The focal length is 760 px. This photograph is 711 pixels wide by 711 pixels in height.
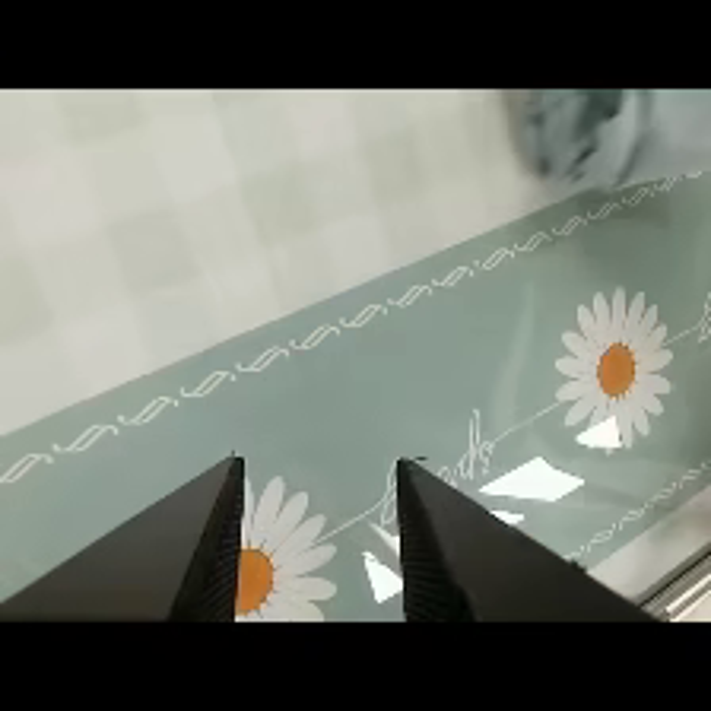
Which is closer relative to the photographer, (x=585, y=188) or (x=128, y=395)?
(x=128, y=395)

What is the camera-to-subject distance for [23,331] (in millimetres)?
367

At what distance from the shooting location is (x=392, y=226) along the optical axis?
1.508ft

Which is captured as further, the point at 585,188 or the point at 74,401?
the point at 585,188

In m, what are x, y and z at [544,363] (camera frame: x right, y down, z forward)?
(0.148, -0.003, 0.529)

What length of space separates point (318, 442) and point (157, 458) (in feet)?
0.32

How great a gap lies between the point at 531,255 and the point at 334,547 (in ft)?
0.77

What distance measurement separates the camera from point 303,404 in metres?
0.44

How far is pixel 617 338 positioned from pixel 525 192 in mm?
138

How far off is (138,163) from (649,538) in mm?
471

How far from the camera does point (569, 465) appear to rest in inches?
21.65

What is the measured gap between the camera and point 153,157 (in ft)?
1.27

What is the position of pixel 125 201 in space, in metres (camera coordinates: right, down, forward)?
(-0.104, -0.084, 0.384)

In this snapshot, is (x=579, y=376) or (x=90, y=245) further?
(x=579, y=376)

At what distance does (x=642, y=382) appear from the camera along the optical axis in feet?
1.90

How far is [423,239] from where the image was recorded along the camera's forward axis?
47.1cm

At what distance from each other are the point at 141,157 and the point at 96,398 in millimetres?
124

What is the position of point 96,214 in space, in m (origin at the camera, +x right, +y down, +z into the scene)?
(-0.116, -0.076, 0.378)

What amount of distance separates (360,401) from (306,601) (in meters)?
0.12

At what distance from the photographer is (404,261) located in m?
0.47

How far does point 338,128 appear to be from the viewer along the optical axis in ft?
1.43
